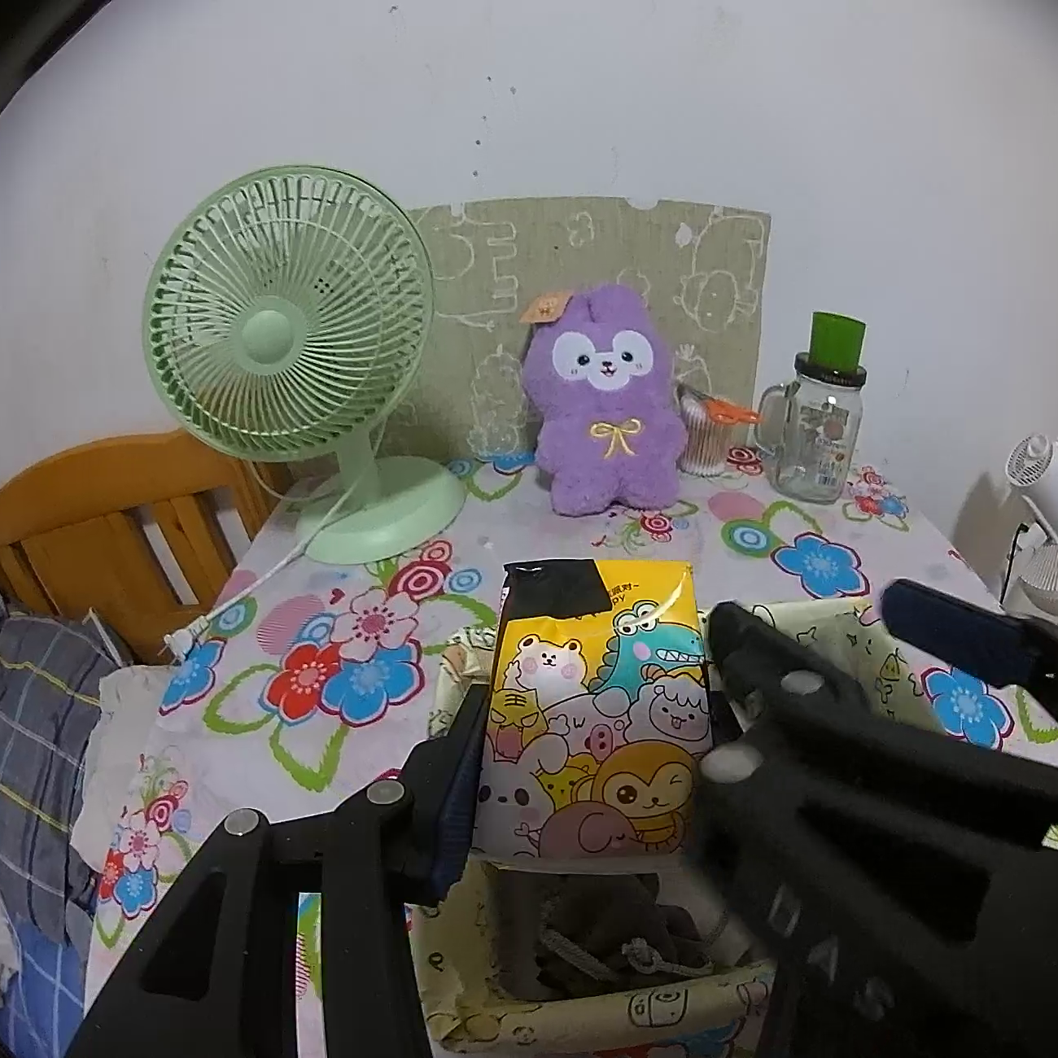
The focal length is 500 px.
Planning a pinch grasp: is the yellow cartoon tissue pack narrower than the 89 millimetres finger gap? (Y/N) Y
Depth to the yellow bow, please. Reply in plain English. The photo places the yellow bow at a depth of 415 millimetres.
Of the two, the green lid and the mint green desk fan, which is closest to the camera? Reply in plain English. Between the green lid and the mint green desk fan, the one closer to the camera is the mint green desk fan.
